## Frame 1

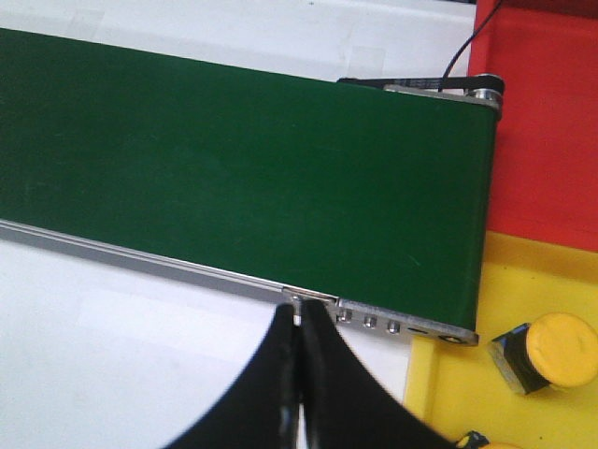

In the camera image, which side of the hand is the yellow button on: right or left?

Right.

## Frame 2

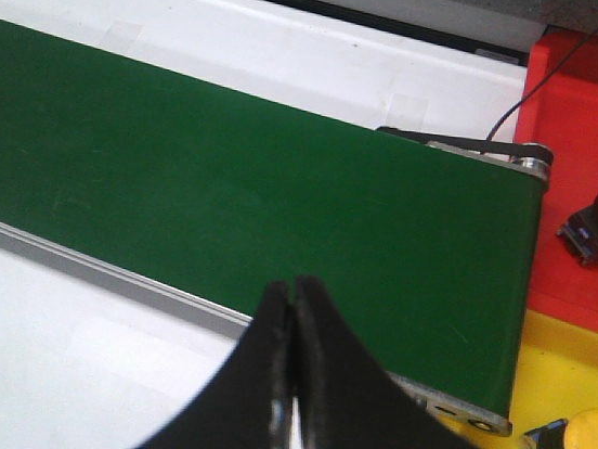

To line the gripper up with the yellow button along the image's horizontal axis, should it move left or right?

Right.

